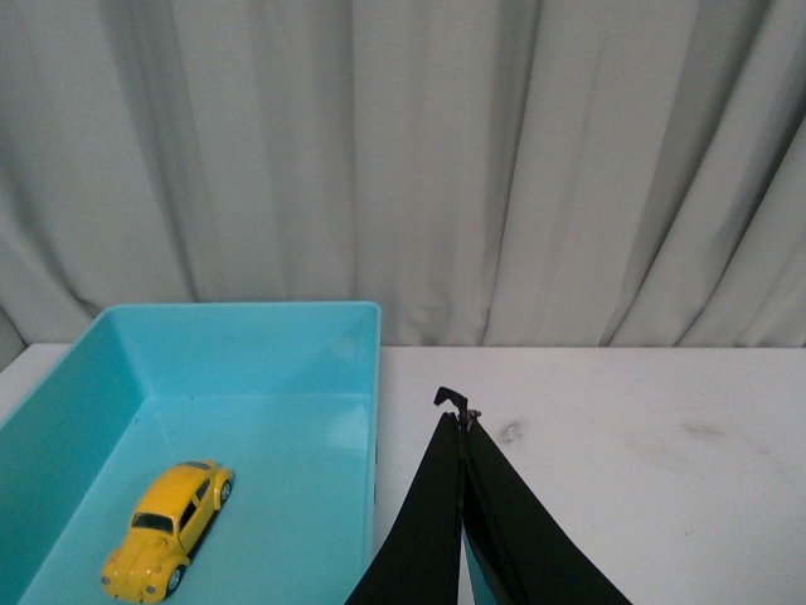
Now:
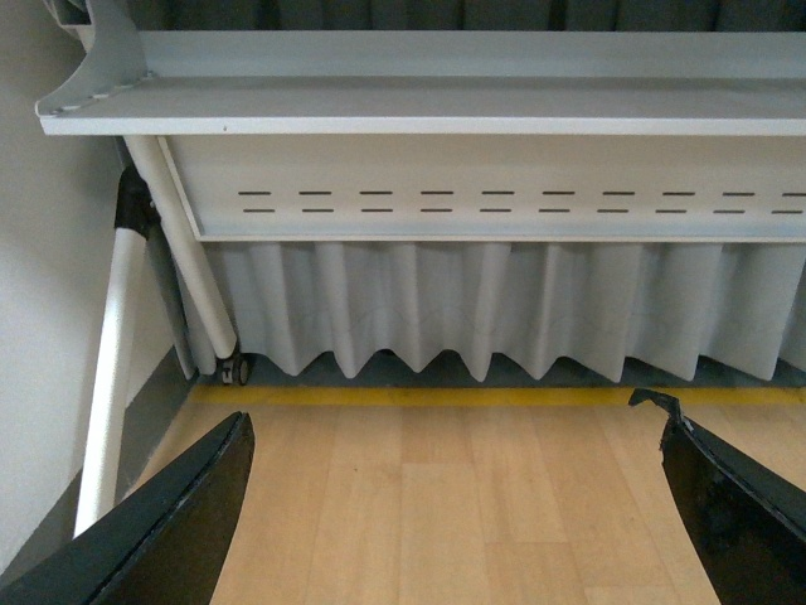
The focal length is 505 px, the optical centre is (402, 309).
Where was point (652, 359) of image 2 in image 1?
hidden
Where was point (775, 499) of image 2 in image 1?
on the gripper
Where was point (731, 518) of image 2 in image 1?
on the gripper
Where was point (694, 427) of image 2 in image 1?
on the gripper
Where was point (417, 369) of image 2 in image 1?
hidden
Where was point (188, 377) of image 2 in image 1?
hidden
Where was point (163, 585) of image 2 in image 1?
on the gripper
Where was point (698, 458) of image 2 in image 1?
on the gripper
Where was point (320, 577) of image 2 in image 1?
out of view
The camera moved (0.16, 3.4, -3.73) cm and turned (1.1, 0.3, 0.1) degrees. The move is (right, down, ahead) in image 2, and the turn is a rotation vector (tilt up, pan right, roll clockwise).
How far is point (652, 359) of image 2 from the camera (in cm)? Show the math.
Match in image 1: hidden, so can't triangulate
Depth ~ 91.6 cm
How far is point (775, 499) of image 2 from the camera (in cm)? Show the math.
Match in image 1: it moves with the camera, so can't triangulate
Depth ~ 7.3 cm
